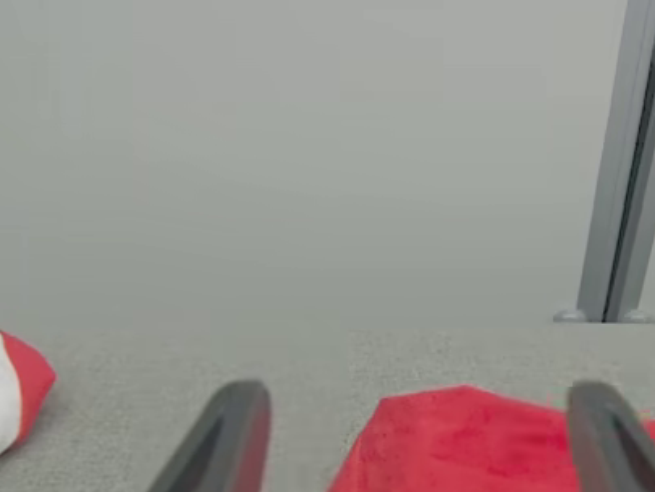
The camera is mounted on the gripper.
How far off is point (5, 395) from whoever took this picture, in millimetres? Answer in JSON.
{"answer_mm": 334}

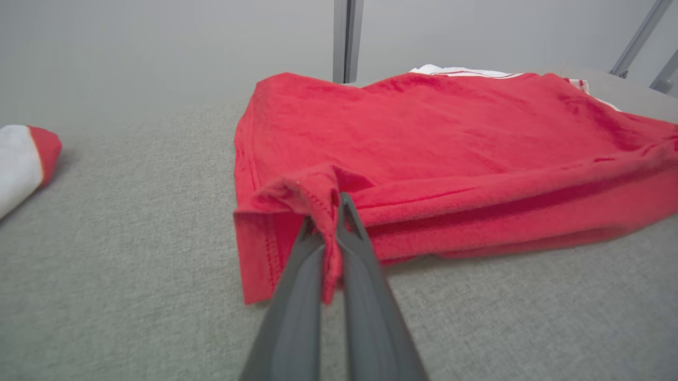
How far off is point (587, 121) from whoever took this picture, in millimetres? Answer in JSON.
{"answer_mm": 258}

